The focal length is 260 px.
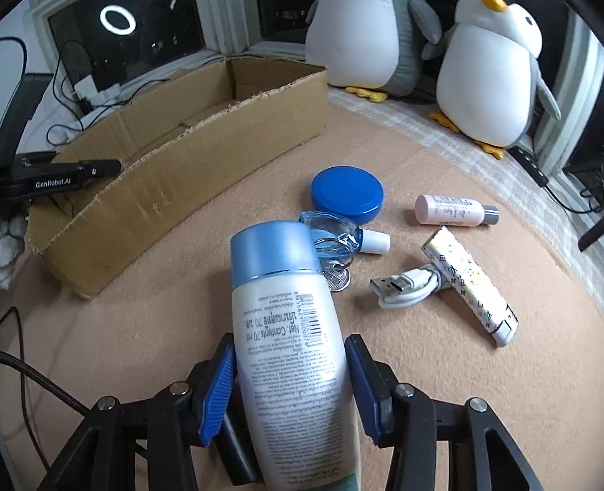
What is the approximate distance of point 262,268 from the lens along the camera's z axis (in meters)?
0.104

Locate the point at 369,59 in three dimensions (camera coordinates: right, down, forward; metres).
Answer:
(0.085, -0.233, 0.251)

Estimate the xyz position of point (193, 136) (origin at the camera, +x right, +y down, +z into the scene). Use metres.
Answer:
(-0.062, -0.065, 0.131)

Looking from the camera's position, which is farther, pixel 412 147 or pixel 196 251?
pixel 412 147

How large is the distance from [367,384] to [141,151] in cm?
30.6

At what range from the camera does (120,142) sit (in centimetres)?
22.0

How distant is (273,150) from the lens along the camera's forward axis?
196 mm

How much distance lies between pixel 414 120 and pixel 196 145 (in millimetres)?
251

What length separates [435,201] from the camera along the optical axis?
0.153 metres

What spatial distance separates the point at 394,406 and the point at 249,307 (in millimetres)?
66

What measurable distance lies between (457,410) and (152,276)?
17.9 centimetres

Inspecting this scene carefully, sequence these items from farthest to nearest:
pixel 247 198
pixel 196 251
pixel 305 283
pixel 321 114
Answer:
pixel 321 114 > pixel 247 198 > pixel 196 251 > pixel 305 283

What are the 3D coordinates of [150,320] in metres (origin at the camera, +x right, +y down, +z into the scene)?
(-0.092, 0.043, 0.132)

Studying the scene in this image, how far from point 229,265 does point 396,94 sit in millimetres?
307

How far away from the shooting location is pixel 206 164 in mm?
154

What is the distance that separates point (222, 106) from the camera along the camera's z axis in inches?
10.96

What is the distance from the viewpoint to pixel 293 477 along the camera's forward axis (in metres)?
0.070

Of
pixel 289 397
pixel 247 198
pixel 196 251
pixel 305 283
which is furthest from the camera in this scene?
pixel 247 198

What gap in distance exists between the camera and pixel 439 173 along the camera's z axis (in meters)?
0.201

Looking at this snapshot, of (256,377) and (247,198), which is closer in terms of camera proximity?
(256,377)

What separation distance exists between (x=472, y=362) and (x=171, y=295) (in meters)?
0.183

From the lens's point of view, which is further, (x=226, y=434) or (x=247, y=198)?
(x=247, y=198)

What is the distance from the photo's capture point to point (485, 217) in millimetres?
156
